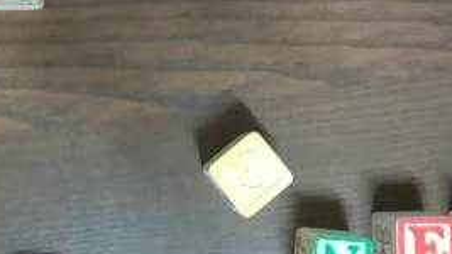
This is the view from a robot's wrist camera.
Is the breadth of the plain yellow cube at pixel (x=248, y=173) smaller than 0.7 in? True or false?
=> false
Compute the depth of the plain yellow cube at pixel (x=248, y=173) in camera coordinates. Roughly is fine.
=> The camera is 26 cm from the plain yellow cube at pixel (x=248, y=173).
